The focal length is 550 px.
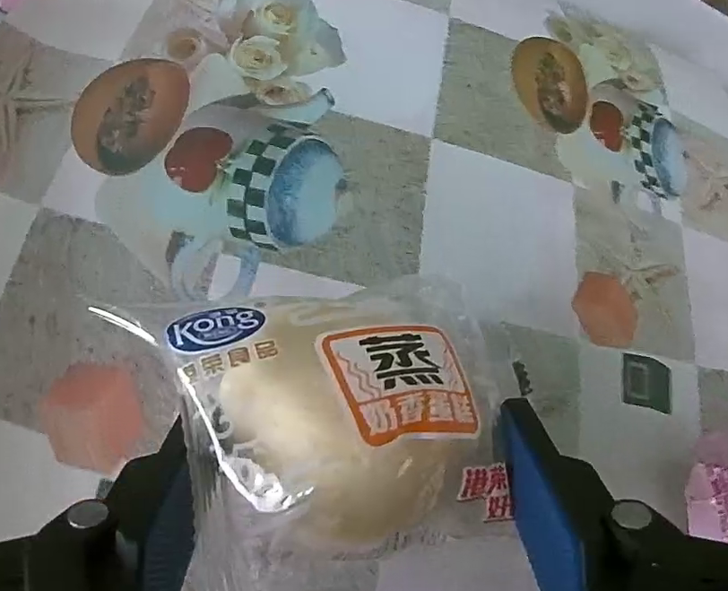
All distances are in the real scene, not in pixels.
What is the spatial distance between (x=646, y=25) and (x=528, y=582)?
0.312 meters

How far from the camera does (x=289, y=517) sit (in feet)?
0.309

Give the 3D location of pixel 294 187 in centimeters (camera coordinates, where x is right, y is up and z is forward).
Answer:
(-2.3, 3.5, 17.9)

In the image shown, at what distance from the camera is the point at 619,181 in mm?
217

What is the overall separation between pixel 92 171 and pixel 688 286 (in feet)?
0.776

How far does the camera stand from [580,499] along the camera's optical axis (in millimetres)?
83

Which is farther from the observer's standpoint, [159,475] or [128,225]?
[128,225]

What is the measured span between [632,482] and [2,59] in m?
0.272

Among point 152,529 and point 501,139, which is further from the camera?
point 501,139

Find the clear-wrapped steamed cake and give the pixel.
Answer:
[339, 441]

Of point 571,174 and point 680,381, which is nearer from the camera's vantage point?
point 680,381

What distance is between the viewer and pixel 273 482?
0.094 metres

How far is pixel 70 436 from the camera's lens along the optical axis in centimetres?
13.2

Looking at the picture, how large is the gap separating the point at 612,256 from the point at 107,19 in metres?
0.225

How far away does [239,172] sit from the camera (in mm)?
176

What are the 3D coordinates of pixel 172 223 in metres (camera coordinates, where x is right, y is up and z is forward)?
(-0.060, 0.022, 0.163)

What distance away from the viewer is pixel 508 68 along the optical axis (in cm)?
21.9

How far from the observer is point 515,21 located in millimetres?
230
